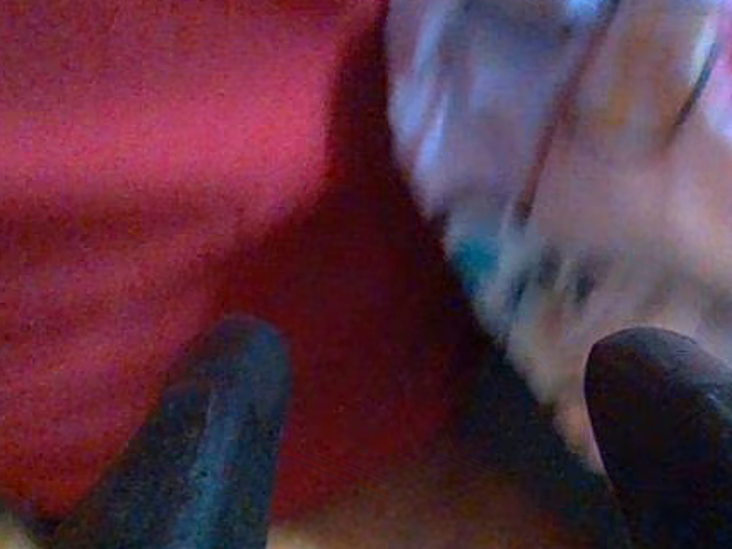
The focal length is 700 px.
> What's the camera depth reading for point [72, 86] in centimetres?
The depth is 18.1 centimeters.
> What's the camera depth reading for point [33, 132] in centimetres?
The depth is 18.2 centimeters.
> What's the camera depth reading for point [171, 55] in centimetres?
The depth is 20.2 centimeters.
> What's the camera depth reading for point [23, 303] in centimetres?
The depth is 25.1 centimeters.
> What's the camera depth reading for point [726, 452] in centimetres?
The depth is 6.7 centimeters.
